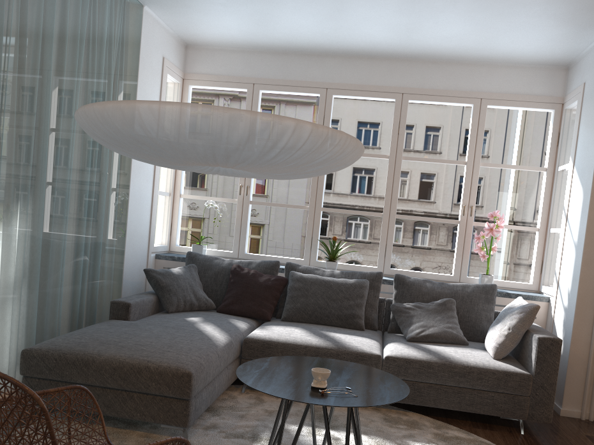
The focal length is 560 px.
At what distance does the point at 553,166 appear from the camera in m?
4.97

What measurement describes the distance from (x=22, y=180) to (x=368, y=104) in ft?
196

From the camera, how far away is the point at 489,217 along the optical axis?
4.85m

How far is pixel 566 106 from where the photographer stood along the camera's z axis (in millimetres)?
4866

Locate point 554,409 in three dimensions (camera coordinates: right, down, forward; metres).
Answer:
(1.95, 1.41, 4.15)

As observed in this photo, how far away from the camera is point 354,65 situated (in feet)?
17.3

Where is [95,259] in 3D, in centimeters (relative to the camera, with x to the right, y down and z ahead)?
(-146, 27, 410)

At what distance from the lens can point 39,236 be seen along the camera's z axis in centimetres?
342

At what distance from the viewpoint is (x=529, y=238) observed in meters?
51.2

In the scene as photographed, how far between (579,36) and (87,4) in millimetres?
3463

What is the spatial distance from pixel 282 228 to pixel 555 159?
57.3m

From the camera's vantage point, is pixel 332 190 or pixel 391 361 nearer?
pixel 391 361

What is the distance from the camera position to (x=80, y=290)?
392 cm

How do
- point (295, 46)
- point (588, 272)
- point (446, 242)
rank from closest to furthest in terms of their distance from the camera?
point (588, 272) → point (295, 46) → point (446, 242)

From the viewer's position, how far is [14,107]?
3.12 meters

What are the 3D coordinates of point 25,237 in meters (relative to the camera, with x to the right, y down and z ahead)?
(-1.57, 0.09, 3.29)

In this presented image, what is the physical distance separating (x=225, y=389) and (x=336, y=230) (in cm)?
5787

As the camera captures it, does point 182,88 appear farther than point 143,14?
Yes

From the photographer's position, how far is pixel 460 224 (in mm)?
5083

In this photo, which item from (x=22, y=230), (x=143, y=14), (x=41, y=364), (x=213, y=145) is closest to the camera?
(x=213, y=145)

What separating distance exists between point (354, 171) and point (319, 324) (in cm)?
5735

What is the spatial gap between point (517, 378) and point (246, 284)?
2135 mm

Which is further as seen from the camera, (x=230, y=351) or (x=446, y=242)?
(x=446, y=242)
